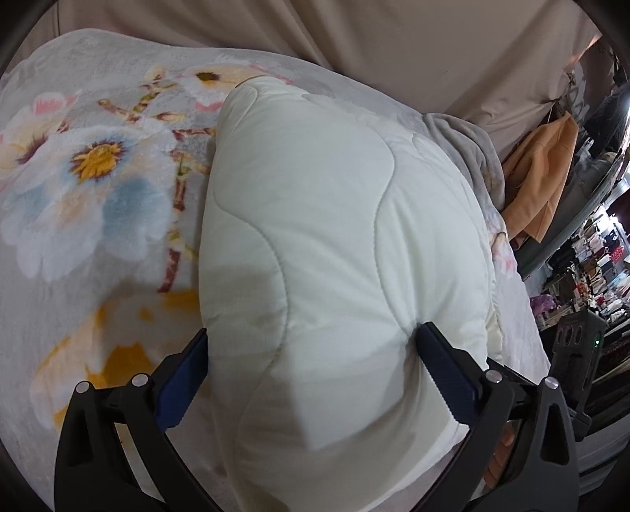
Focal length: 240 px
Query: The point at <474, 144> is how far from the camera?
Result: It's roughly 47.0 cm from the lens.
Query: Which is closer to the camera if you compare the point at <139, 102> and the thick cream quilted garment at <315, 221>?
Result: The thick cream quilted garment at <315, 221> is the nearer one.
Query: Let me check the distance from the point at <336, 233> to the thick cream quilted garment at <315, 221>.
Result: Approximately 1.0 cm.
